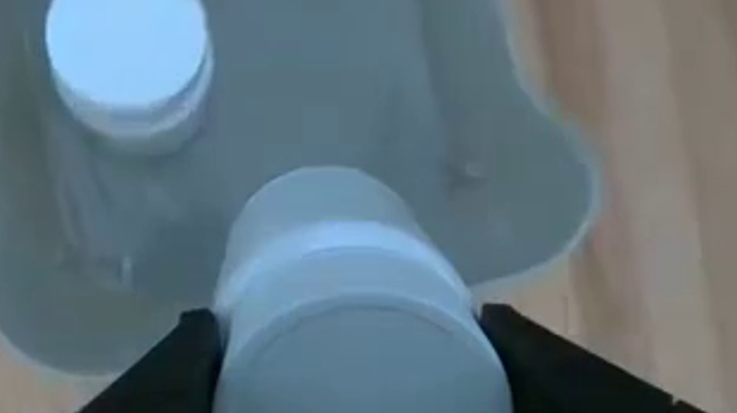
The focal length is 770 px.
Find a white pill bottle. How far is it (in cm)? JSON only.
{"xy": [353, 378], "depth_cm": 8.7}
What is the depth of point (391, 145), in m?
0.25
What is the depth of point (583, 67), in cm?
25.7
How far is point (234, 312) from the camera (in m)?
0.10
